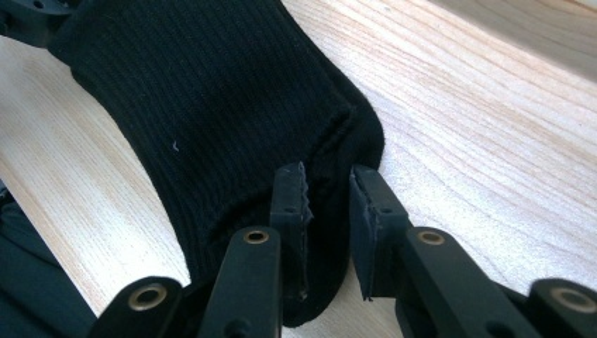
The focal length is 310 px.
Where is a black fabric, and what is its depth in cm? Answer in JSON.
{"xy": [228, 100], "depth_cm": 10.8}
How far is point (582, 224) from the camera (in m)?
0.102
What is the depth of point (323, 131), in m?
0.099
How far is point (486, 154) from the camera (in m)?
0.113
